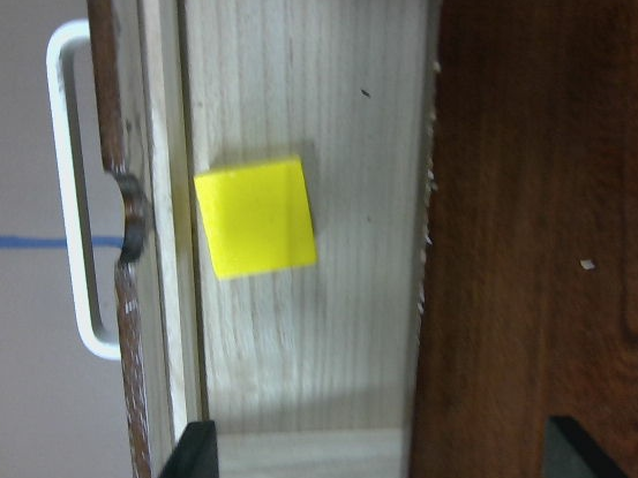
depth reading for pixel <483, 75>	20.1 centimetres
est. distance pixel <405, 431> to pixel <376, 313>	8.2 centimetres
foreground pick, pixel <456, 70> vs pixel <376, 313>	pixel <456, 70>
